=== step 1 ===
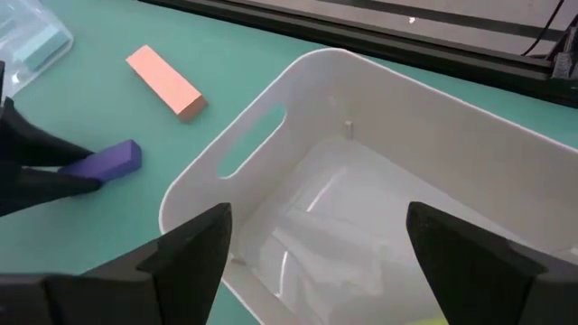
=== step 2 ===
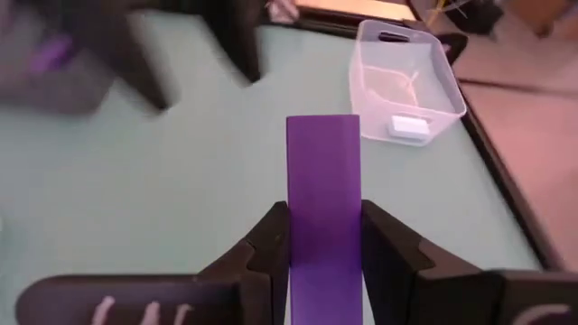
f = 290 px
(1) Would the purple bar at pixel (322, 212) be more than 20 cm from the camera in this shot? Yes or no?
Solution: No.
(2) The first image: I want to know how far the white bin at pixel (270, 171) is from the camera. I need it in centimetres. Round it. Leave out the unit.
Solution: 21
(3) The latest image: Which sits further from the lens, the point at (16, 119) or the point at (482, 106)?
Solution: point at (482, 106)
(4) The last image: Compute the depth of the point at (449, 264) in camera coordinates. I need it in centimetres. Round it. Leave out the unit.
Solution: 6
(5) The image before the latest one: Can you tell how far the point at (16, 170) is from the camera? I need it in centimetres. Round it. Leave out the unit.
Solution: 22
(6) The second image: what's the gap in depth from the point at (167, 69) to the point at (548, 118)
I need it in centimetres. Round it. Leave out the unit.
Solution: 163
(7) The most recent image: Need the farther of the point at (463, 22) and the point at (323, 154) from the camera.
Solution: point at (463, 22)
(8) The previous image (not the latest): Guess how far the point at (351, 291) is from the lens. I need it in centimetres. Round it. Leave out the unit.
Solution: 18
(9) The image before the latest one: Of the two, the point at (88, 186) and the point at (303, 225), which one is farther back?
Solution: point at (88, 186)
